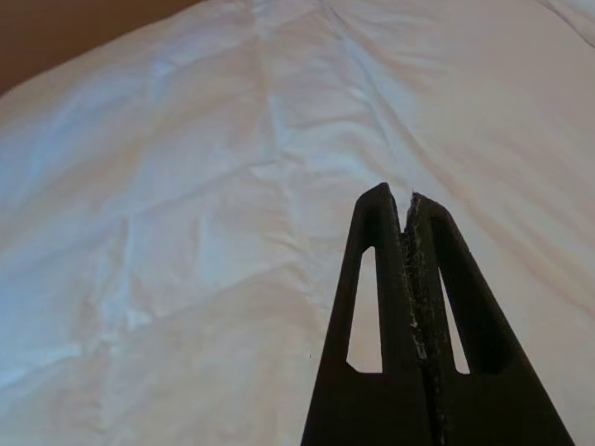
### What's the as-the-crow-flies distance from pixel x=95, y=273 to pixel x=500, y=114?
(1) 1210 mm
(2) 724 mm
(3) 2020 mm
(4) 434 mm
(2) 724 mm

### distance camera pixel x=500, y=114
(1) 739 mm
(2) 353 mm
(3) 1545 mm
(1) 739 mm

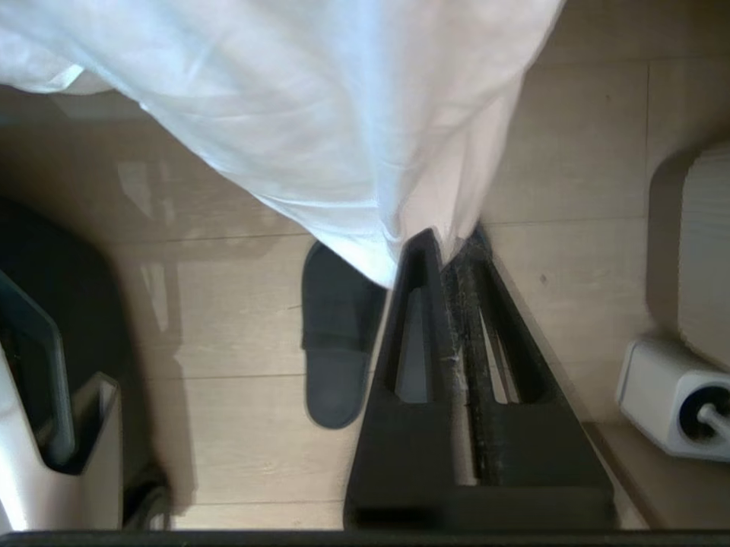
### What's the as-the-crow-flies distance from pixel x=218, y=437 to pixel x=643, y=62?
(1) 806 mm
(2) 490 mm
(1) 806 mm

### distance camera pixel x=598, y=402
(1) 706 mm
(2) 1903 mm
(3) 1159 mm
(1) 706 mm

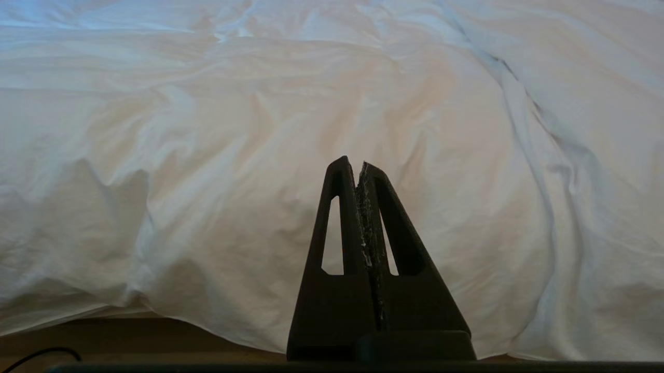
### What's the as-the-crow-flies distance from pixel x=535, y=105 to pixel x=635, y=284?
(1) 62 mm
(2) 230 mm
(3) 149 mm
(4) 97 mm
(2) 230 mm

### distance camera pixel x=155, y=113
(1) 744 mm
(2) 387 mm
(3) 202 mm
(2) 387 mm

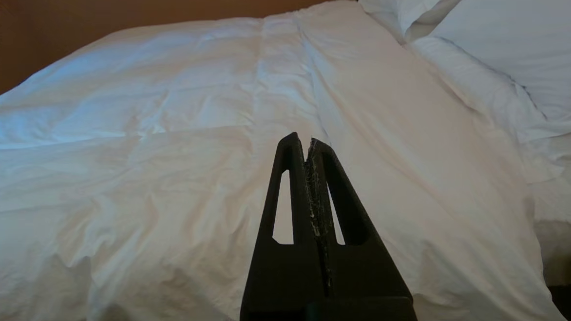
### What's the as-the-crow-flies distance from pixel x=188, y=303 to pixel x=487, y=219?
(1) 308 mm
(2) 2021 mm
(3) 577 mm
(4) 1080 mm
(3) 577 mm

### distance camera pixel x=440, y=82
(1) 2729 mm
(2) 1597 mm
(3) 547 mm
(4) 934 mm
(4) 934 mm

